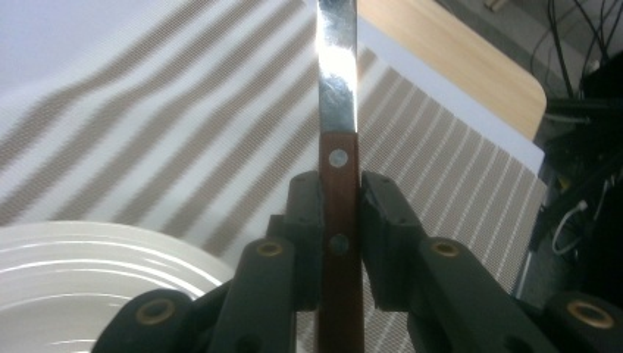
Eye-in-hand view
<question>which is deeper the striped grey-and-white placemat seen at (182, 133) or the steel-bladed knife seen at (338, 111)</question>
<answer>It's the striped grey-and-white placemat.</answer>
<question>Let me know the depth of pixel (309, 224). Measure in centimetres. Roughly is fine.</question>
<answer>Close to 7 cm.</answer>
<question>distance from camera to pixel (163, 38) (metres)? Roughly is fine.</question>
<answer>Roughly 0.20 m from the viewpoint.</answer>
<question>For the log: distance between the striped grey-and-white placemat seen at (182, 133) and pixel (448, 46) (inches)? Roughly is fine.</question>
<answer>About 9 in apart.</answer>
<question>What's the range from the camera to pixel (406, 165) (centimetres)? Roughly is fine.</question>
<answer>22 cm or so.</answer>
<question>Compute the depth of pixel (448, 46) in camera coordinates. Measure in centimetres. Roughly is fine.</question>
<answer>Estimated at 28 cm.</answer>
